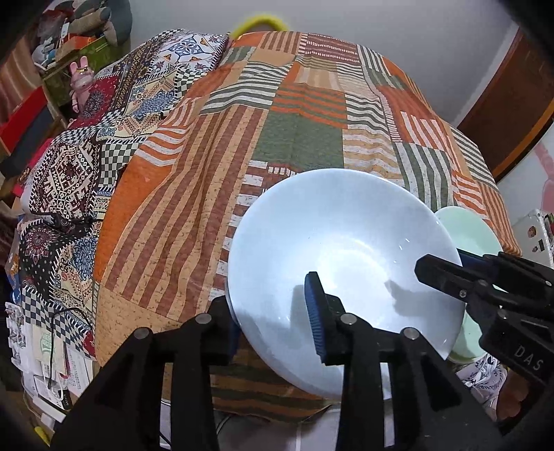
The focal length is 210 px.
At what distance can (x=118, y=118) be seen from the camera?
34.9 cm

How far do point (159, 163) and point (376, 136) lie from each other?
1.049 feet

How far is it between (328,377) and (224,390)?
9.4 centimetres

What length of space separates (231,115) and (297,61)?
35.7 cm

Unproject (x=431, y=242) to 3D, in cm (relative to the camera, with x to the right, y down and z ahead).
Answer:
(11.0, 1.3, 12.4)

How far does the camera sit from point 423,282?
0.348ft

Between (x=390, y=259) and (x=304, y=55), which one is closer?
(x=390, y=259)

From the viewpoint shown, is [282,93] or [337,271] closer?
[337,271]

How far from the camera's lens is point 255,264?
0.11 metres

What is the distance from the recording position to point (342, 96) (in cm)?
31.9

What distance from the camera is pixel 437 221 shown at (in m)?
0.12

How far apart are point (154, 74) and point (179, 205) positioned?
1.610 ft

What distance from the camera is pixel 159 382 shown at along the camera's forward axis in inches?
2.04

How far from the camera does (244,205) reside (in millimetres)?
203

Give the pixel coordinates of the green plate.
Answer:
(467, 232)

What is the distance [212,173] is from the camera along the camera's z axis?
0.697 ft

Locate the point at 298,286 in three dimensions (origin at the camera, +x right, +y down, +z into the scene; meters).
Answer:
(0.013, 0.037, 0.126)

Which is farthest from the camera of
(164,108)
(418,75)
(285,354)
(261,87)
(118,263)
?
(418,75)
